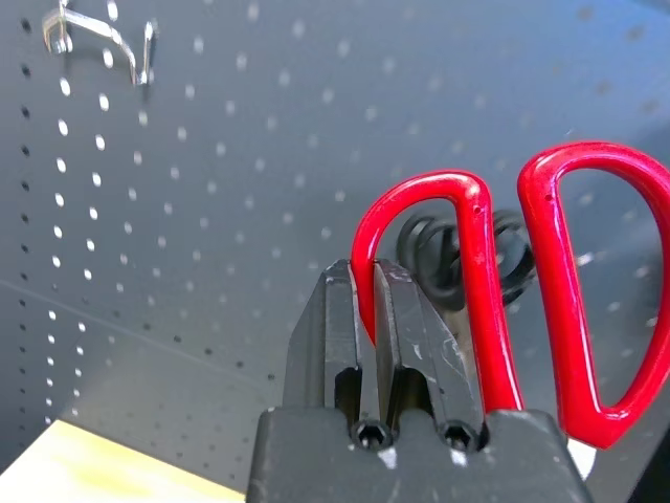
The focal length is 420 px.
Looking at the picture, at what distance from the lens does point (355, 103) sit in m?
0.210

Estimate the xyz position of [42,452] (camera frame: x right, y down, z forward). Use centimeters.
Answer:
(-23.1, 15.8, 32.8)

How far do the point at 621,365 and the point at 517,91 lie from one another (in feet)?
0.562

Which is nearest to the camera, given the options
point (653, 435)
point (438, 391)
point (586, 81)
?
point (438, 391)

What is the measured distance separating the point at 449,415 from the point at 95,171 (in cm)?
25.3

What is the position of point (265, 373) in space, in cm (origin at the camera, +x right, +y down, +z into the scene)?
(-4.8, 8.4, 28.8)

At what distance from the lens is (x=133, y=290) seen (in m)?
0.278

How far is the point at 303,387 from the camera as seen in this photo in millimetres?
79

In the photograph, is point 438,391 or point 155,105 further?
point 155,105

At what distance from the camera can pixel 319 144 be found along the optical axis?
8.70 inches

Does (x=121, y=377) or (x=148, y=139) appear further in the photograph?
(x=121, y=377)

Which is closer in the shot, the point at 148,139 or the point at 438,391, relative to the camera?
the point at 438,391

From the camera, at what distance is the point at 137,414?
325 millimetres

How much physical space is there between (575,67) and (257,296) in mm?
209

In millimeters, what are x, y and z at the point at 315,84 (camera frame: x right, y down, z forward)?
(-9, -85, 210)

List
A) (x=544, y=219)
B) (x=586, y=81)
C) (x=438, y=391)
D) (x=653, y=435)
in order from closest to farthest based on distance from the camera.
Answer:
(x=438, y=391) < (x=544, y=219) < (x=586, y=81) < (x=653, y=435)

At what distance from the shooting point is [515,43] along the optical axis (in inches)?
7.44

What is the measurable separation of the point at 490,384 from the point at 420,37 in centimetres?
15.9

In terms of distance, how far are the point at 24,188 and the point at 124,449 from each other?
0.727ft

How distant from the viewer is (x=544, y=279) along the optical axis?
11.1cm

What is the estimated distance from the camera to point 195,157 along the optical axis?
0.770 ft

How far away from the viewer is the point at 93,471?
0.327 metres

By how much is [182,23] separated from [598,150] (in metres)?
0.197
